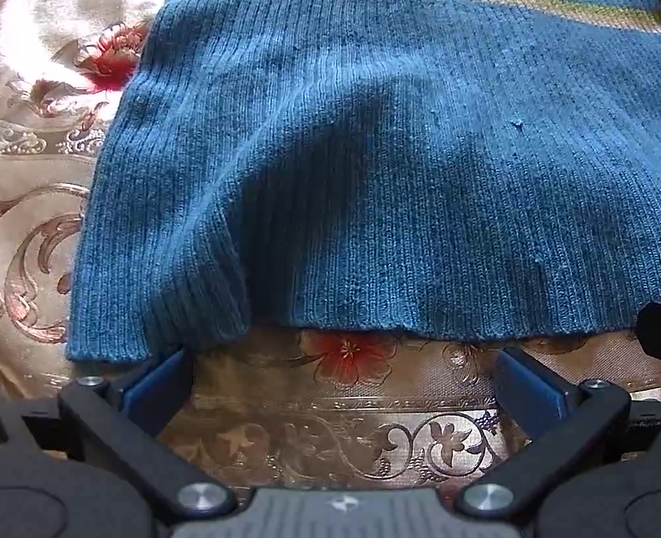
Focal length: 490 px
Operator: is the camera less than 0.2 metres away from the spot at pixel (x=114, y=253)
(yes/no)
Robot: Yes
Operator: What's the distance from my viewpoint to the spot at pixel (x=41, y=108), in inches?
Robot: 7.4 inches
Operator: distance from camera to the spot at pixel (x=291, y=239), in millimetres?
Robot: 160 millimetres
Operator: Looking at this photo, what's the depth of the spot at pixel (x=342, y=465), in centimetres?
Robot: 14.3 centimetres
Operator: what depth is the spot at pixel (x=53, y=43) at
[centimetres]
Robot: 20.8 centimetres
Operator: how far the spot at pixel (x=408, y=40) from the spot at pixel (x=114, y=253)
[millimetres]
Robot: 165 millimetres
